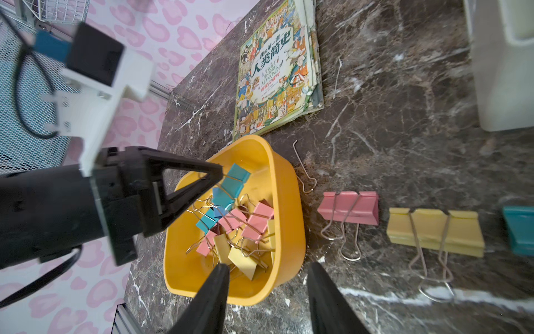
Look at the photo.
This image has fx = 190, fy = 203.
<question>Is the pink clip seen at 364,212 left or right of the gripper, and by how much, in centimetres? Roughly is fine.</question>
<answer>Approximately 8 cm to the right.</answer>
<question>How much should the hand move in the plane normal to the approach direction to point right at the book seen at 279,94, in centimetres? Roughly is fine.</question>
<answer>It's 2 cm to the right and 5 cm up in the gripper's frame.</answer>
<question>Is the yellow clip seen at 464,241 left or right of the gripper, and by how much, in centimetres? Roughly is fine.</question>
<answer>Approximately 13 cm to the right.</answer>
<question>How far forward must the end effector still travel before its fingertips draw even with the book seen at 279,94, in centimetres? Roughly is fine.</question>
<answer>Approx. 24 cm.</answer>
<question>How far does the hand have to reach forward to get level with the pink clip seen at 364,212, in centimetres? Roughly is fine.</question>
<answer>7 cm from the fingertips.</answer>
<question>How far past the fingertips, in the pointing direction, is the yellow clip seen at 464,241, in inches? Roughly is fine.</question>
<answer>1 in in the pointing direction.</answer>
